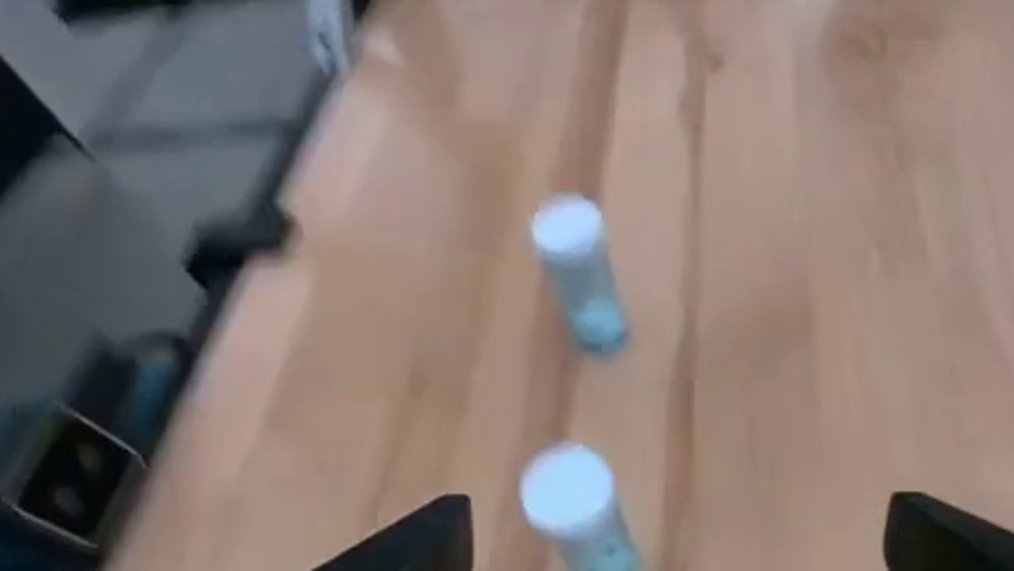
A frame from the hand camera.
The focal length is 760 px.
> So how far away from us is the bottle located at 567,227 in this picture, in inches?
~10.5 inches
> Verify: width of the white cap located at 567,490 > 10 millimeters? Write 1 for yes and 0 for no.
1
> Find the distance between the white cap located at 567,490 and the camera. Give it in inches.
~8.2 inches
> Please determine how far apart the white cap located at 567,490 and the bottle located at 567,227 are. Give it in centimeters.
~10.4 centimeters
